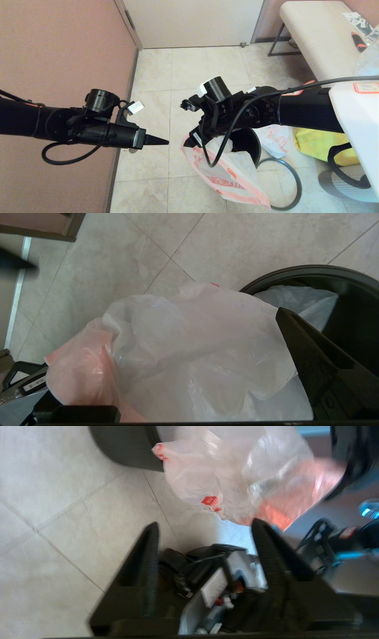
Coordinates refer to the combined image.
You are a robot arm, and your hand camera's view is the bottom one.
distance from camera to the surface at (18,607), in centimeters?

around 43 cm

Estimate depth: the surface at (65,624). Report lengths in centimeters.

around 51 cm

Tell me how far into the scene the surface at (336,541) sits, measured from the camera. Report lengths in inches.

around 22 in

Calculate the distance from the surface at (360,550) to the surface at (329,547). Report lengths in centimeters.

around 7 cm

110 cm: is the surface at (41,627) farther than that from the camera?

no

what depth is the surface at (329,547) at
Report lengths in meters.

around 0.56 m

